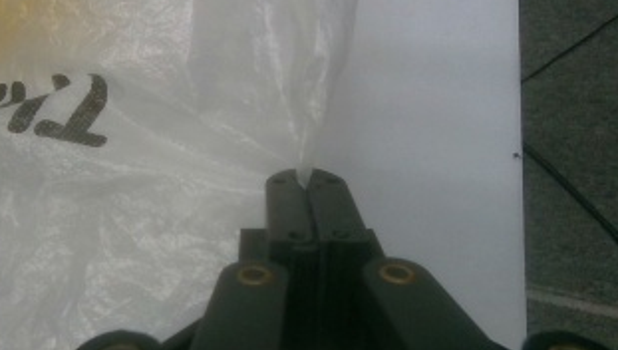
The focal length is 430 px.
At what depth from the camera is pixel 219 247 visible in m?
0.125

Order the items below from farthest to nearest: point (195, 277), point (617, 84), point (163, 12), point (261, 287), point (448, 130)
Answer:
point (617, 84), point (163, 12), point (448, 130), point (195, 277), point (261, 287)

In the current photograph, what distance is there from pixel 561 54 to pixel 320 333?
104.7 cm

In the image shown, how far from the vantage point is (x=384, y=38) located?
16.1cm

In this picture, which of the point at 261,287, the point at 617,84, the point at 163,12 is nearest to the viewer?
the point at 261,287

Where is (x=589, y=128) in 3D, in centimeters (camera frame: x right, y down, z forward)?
(53.2, -9.0, 88.2)

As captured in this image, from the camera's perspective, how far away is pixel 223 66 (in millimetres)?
160

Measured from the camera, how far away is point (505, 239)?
5.22 inches

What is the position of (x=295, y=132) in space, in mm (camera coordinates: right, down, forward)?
(-5, -13, 136)

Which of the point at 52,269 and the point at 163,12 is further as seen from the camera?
the point at 163,12

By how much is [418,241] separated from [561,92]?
927 millimetres

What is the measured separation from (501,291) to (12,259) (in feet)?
0.510

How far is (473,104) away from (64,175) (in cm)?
14.6

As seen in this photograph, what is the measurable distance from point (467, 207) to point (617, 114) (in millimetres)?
937

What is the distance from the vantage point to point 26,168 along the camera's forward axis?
0.152 m

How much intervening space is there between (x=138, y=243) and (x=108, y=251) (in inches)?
0.41

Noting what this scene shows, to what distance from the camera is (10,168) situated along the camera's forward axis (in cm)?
15.2

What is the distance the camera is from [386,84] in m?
0.154

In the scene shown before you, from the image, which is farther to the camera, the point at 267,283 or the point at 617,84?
the point at 617,84

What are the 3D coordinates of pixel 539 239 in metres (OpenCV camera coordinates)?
(0.403, 0.114, 0.805)

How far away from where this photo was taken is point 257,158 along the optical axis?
0.140 meters

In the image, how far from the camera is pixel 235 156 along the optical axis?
143 mm

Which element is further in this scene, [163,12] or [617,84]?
[617,84]
